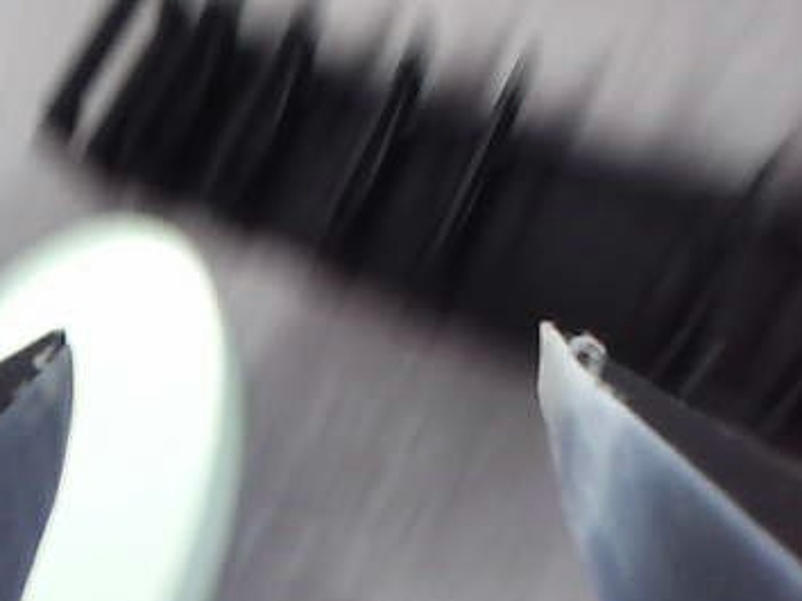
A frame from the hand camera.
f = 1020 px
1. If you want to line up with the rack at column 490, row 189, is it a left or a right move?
Right, judging by the image.
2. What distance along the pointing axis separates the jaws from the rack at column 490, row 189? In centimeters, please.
35.6cm more.
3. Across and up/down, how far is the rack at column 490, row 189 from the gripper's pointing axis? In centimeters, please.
The gripper should go 8.3cm to the right and 12.6cm down.
